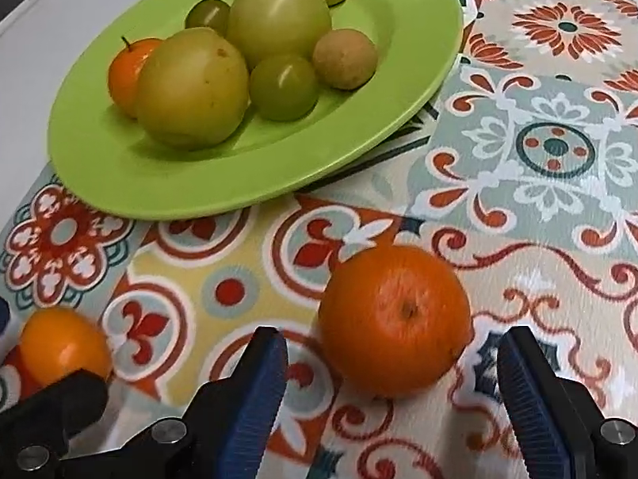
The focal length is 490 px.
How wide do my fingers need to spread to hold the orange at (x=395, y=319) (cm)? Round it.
4 centimeters
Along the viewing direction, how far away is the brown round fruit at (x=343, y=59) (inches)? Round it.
8 inches
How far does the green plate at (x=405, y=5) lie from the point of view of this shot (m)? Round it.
0.23 meters
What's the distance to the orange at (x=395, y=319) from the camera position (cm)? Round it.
12 centimeters
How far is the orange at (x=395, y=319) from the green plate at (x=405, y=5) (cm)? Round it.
17 centimeters
